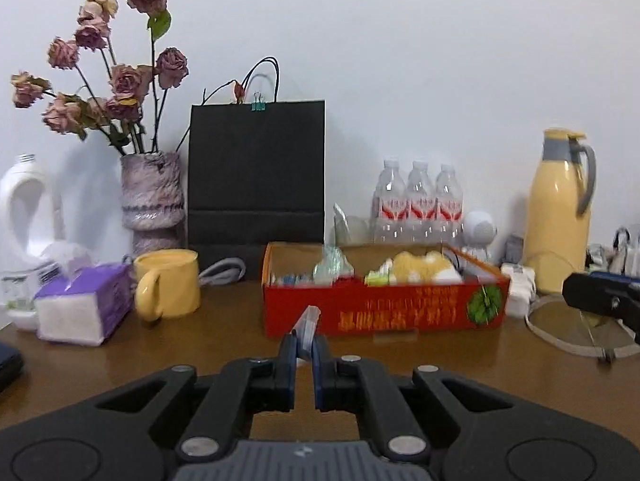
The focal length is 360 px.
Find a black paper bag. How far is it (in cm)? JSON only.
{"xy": [255, 165], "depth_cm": 61.4}
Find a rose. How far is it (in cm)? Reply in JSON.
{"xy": [170, 63], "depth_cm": 50.6}
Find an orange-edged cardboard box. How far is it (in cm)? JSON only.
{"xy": [358, 307], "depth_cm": 40.9}
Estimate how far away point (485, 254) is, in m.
0.705
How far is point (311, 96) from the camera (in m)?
0.684
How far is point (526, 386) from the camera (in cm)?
29.5
